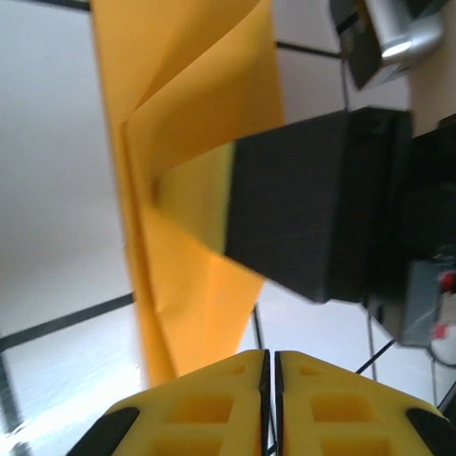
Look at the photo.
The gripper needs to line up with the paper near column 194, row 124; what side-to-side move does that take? Approximately 0.032 m left.
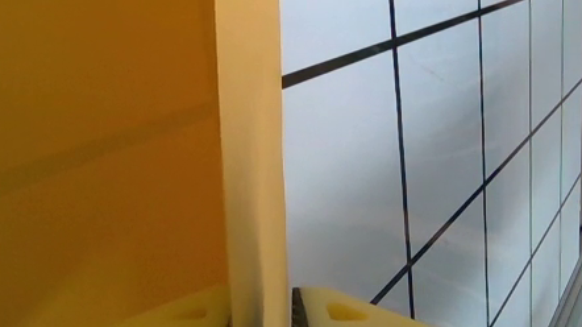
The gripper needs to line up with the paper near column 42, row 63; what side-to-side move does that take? Approximately 0.044 m left.
